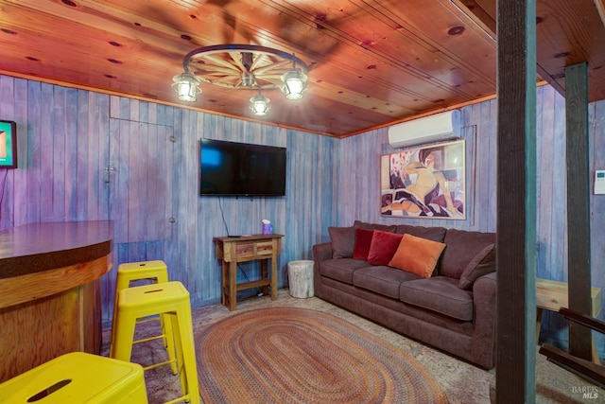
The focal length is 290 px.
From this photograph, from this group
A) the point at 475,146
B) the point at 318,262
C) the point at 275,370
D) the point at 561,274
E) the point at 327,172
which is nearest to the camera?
the point at 275,370

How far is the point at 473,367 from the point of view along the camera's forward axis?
2189 mm

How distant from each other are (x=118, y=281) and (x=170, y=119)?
1933mm

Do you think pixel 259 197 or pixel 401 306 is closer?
pixel 401 306

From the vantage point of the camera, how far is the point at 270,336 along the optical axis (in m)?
2.65

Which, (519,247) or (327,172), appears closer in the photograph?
(519,247)

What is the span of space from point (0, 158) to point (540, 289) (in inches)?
174

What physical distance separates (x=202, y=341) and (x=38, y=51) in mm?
2591

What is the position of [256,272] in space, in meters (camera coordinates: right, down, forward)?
(-0.61, 0.94, 3.90)

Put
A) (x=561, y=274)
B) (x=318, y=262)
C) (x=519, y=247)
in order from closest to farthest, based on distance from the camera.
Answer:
(x=519, y=247) → (x=561, y=274) → (x=318, y=262)

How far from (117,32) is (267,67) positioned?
3.19 feet

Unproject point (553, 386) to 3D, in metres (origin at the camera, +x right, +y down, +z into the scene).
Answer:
(1.67, 1.23, 1.94)

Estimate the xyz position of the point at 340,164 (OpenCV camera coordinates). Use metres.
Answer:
(0.62, -0.62, 4.75)

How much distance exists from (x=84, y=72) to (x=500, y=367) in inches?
131

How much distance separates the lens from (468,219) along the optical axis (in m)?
3.15

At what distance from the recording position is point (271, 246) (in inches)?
142

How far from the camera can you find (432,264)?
288 centimetres

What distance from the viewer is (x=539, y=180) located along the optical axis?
263 cm

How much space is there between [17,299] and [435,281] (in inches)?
108

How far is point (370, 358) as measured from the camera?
2297 mm

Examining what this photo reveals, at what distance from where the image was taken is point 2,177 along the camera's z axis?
248cm

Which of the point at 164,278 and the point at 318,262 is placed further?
the point at 318,262

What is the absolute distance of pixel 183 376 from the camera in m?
1.56
